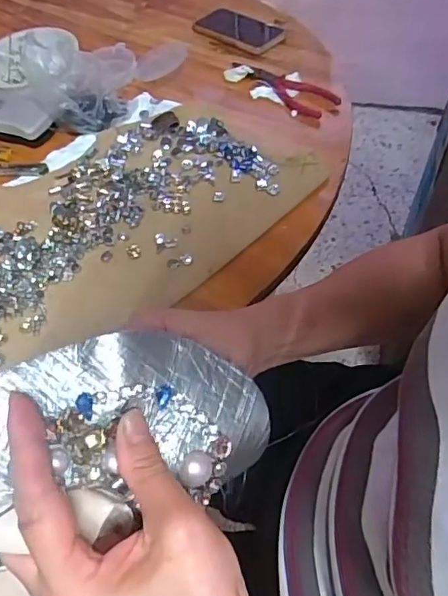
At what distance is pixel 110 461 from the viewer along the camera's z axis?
237mm

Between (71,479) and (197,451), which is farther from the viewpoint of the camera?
(197,451)

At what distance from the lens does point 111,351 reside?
0.24m

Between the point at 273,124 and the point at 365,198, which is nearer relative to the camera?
the point at 273,124

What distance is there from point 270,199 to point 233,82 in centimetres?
24.5

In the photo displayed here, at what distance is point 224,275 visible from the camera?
52.3 cm

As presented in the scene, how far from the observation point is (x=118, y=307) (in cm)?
50.7

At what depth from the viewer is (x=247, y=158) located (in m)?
0.62

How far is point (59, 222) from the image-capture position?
56.4 centimetres

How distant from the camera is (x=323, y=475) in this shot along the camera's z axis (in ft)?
1.48

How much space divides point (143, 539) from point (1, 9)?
38.72 inches

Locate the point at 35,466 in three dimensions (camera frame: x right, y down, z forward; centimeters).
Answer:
(-7.6, 6.8, 20.6)

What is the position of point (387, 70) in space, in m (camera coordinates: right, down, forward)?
(0.566, -0.794, 1.825)

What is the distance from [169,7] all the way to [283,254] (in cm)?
57.9

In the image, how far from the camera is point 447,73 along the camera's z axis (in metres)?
1.81

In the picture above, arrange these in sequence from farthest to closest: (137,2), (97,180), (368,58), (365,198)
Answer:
(368,58), (365,198), (137,2), (97,180)

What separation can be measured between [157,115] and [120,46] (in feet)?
0.61

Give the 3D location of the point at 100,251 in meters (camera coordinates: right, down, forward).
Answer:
(-0.133, -0.050, 0.547)

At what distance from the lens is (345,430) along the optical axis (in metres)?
0.46

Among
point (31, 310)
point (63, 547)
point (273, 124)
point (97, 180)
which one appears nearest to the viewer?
point (63, 547)

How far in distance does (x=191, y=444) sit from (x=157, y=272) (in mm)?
291

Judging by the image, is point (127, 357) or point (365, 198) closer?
point (127, 357)

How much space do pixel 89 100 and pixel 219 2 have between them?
35.1 centimetres
